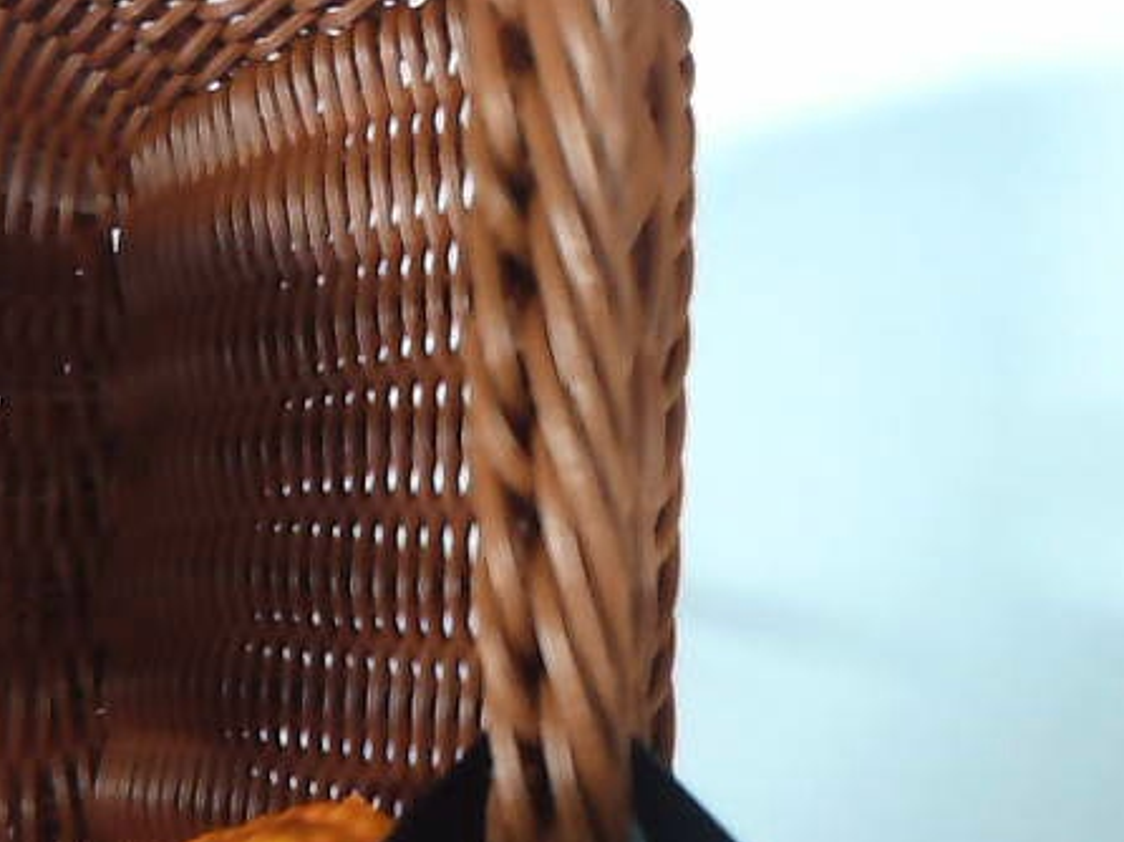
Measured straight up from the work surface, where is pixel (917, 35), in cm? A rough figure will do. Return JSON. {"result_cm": 0}
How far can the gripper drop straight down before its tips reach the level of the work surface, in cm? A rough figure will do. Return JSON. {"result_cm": 17}
